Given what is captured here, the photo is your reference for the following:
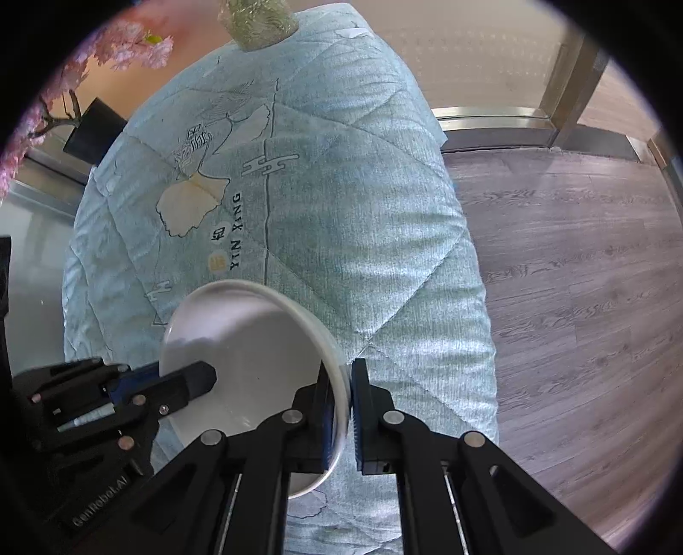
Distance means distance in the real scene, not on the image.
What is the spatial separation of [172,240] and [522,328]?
696 millimetres

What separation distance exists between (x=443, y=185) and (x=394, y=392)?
0.415 ft

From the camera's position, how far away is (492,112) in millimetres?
545

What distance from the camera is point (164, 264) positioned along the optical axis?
0.637 feet

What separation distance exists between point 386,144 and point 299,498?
250 millimetres

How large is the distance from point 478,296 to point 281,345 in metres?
0.109

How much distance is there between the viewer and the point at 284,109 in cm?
18.6

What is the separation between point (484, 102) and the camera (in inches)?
21.12

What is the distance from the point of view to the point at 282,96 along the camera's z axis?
191 mm

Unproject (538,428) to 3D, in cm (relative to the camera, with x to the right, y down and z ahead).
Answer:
(50.8, 34.5, 47.5)

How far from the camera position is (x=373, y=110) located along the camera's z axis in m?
0.164

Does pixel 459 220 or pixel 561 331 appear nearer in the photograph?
pixel 459 220

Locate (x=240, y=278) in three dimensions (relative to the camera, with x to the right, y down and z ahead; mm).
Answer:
(-69, -12, 168)

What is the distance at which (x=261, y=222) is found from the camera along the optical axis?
0.171 metres

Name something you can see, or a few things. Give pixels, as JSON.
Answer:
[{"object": "bare wooden floor", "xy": [576, 256]}]

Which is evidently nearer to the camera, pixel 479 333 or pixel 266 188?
pixel 479 333

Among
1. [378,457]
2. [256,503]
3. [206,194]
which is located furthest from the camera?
[206,194]

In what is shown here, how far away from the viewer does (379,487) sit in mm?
127
